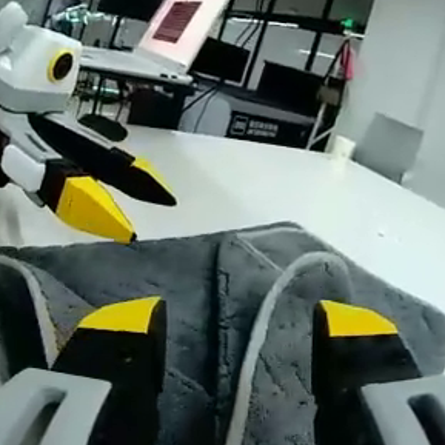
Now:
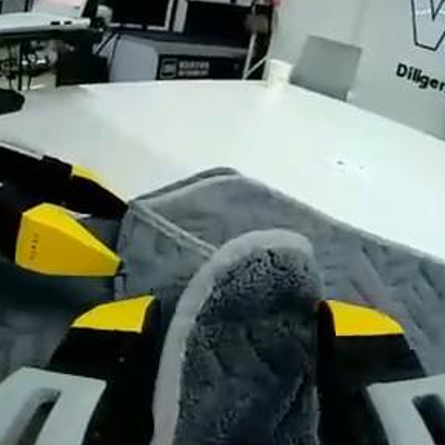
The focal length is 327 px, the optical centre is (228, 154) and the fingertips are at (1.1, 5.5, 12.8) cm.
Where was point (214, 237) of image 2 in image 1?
[281, 265]
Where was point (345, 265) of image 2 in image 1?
[368, 302]
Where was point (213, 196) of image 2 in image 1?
[283, 240]
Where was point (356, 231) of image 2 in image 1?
[383, 282]
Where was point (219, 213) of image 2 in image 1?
[286, 252]
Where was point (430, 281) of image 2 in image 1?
[428, 323]
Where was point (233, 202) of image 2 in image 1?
[299, 247]
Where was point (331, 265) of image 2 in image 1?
[360, 300]
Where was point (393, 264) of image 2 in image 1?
[404, 307]
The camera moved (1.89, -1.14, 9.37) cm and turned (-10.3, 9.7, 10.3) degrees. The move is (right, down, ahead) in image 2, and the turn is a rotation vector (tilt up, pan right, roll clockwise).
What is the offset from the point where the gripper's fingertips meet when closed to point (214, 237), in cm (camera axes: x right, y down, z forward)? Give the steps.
Same point in image 1: (281, 265)
Lens distortion: too large to triangulate
Estimated depth ≈ 21.7 cm
Right of the camera = (x - centre x) · depth / focal length = (214 - 228) · 21.7 / 327 = -0.9 cm
Down from the camera = (y - centre y) · depth / focal length = (237 - 154) · 21.7 / 327 = 5.5 cm
From the fingertips = (right, down, depth) - fingertips = (-0.9, 5.5, 21.7) - (1.1, 5.5, 12.8) = (-2.0, 0.0, 8.9) cm
Would closing now pinch that exact spot? no
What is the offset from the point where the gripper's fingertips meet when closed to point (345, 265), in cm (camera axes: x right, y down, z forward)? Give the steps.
Same point in image 1: (368, 302)
Lens distortion: too large to triangulate
Estimated depth ≈ 21.0 cm
Right of the camera ≈ 8.2 cm
Down from the camera ≈ 7.8 cm
From the fingertips = (right, down, depth) - fingertips = (8.2, 7.8, 21.0) - (1.1, 5.5, 12.8) = (7.1, 2.3, 8.2) cm
Would closing now pinch that exact spot? no
